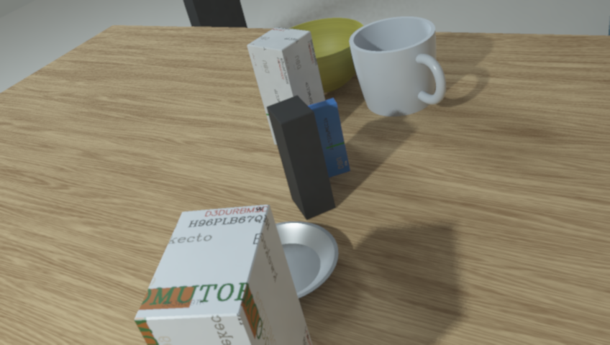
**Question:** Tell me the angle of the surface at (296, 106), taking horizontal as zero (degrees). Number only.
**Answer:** 0

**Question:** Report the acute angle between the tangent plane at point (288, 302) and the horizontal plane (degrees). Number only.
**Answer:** 90

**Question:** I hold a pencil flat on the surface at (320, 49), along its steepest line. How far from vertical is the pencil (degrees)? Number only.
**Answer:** 31

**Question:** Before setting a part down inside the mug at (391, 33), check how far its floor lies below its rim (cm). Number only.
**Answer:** 7.4

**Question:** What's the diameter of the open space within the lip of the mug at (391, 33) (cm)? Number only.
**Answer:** 8.1

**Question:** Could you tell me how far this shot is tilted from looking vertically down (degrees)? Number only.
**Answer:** 56

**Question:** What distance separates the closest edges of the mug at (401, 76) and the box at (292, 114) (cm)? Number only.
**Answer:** 12.7

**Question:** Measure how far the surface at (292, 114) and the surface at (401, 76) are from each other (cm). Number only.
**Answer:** 17.4

